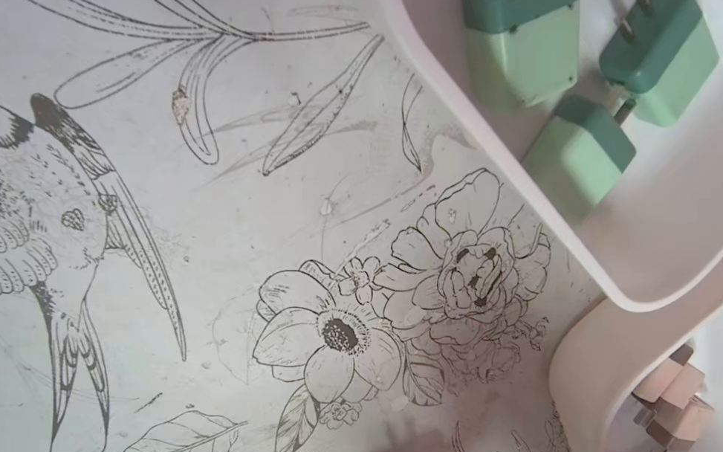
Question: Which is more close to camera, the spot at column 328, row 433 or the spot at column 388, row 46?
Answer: the spot at column 388, row 46

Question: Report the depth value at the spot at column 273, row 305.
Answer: 23.6cm

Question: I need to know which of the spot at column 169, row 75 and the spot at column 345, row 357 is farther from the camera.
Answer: the spot at column 345, row 357

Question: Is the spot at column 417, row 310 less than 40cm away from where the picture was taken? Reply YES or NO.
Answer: YES

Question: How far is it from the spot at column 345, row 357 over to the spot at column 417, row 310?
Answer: 4.5cm

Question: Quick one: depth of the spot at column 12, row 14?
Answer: 17.2cm

